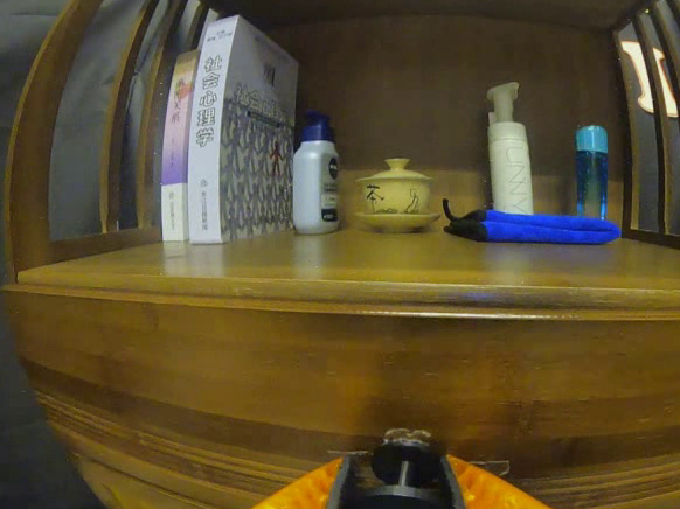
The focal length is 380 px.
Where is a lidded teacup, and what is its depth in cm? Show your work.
Location: (395, 193)
Opposite edges: (360, 195), (430, 195)
Apparent size = 430 - 360 = 70 px
Physical size ≈ 6.7 cm
Distance = focal length × physical size / apparent size = 380 × 6.7 / 70 = 36.4 cm
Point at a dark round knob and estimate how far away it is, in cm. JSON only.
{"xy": [399, 492], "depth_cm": 11.0}
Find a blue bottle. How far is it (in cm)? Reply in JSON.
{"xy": [592, 172], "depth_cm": 34.2}
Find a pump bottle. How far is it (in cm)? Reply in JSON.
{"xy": [510, 157], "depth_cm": 35.6}
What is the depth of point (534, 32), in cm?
36.9
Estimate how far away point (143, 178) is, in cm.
28.8
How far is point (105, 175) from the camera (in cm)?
24.1
